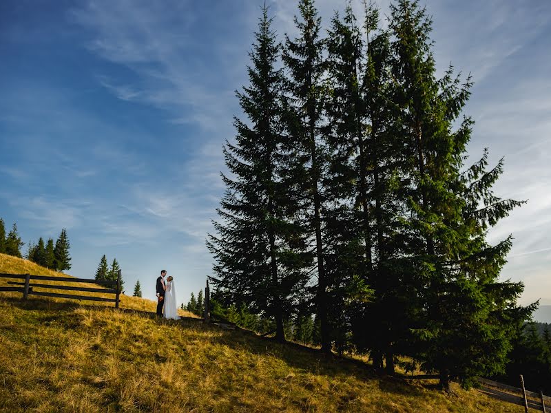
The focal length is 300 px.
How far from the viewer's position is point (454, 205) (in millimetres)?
12836

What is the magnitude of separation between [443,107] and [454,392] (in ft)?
42.1

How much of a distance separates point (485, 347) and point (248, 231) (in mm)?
11849

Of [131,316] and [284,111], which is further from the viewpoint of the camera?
[284,111]

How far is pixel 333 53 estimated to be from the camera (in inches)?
673

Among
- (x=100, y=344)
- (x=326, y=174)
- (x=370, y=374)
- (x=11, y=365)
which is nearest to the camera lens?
(x=11, y=365)

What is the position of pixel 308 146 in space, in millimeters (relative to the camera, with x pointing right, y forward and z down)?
(1829, 16814, -3346)

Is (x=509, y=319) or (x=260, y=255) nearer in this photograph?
(x=509, y=319)

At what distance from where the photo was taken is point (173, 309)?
52.0ft

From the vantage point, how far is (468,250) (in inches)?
490

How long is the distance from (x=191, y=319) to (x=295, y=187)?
9.33 m

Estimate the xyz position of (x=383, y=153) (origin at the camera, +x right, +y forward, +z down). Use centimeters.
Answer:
(541, 1510, -265)

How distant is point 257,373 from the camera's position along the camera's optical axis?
1100 centimetres

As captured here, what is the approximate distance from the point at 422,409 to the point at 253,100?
1700cm

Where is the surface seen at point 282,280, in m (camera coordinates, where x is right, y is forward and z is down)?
(0.39, 15.60, 3.79)

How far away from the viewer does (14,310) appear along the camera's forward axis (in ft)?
40.3

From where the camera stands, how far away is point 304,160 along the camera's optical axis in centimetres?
1671

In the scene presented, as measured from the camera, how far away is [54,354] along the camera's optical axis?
363 inches

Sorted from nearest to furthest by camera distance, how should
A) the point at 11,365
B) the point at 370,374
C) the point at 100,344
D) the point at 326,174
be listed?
1. the point at 11,365
2. the point at 100,344
3. the point at 370,374
4. the point at 326,174

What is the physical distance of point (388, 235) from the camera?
14762 mm

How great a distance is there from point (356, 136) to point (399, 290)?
8.09 m

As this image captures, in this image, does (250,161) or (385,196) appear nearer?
(385,196)

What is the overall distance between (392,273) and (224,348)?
25.6ft
